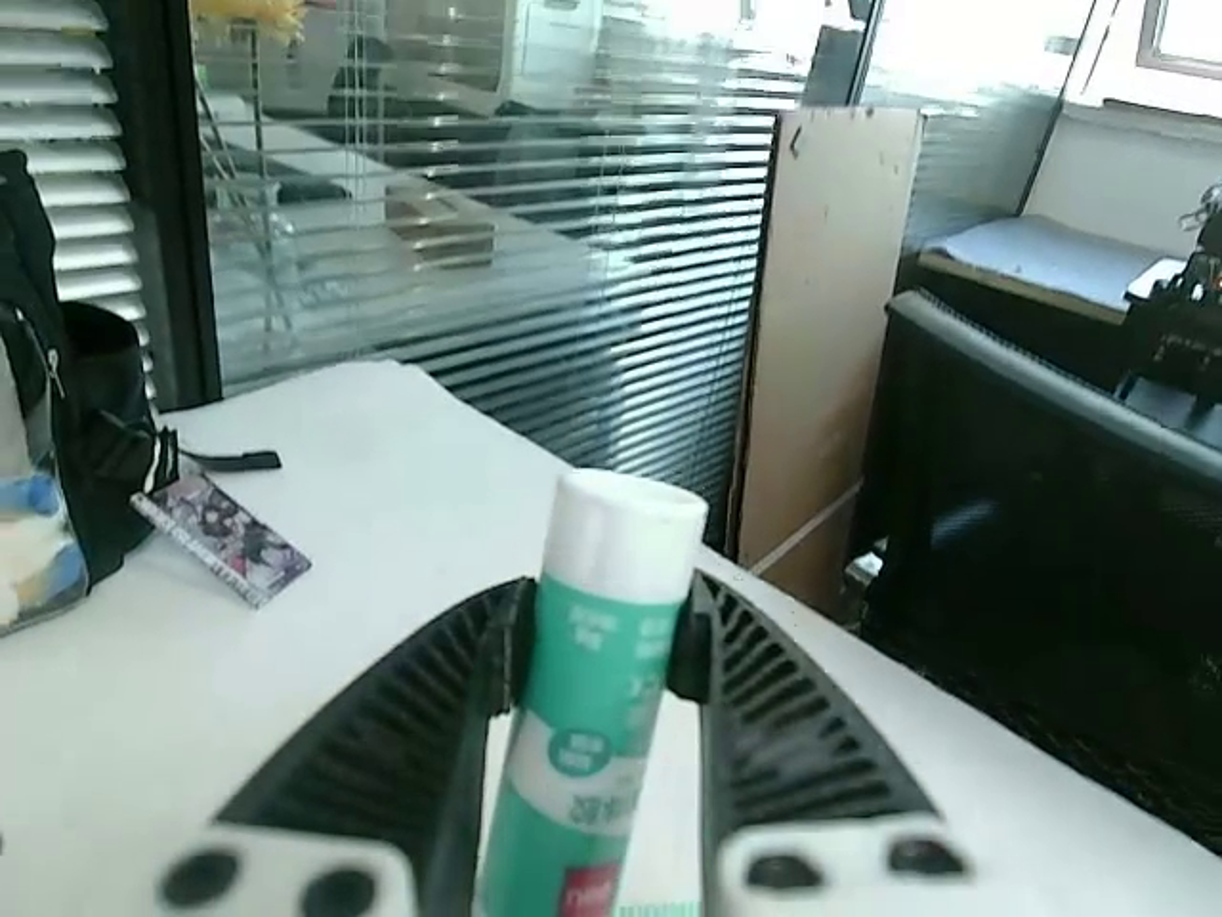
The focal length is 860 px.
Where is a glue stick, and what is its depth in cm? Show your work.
Pixel: (625, 533)
Edges: (526, 689), (655, 718)
Size in pixels = √((655 − 526)² + (718 − 689)²) = 132 px
Actual size ≈ 2.0 cm
Depth = focal length × actual size / size in pixels = 860 × 2.0 / 132 = 13.0 cm
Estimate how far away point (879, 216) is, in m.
1.164
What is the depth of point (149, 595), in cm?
51.0
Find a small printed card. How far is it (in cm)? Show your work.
Pixel: (193, 511)
Edges: (165, 488), (285, 585)
Size in pixels = √((285 − 165)² + (585 − 488)²) = 154 px
Actual size ≈ 9.8 cm
Depth = focal length × actual size / size in pixels = 860 × 9.8 / 154 = 54.7 cm
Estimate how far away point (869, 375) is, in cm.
135.4
